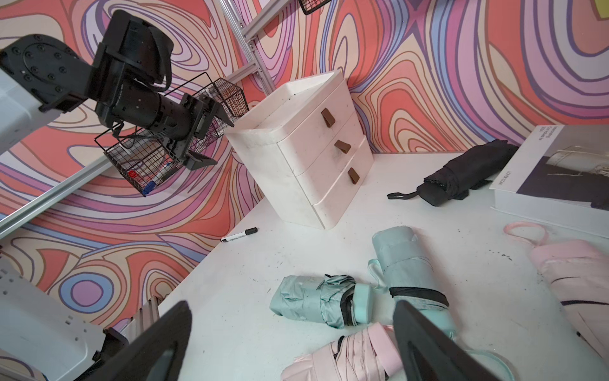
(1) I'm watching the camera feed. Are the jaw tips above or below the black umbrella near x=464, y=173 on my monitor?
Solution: below
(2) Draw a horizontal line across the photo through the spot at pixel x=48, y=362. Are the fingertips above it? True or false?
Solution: true
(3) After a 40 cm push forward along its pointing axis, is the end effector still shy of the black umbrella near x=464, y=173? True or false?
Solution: false
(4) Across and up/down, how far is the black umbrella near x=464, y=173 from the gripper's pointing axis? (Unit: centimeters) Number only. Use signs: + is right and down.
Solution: +30.5, +6.0
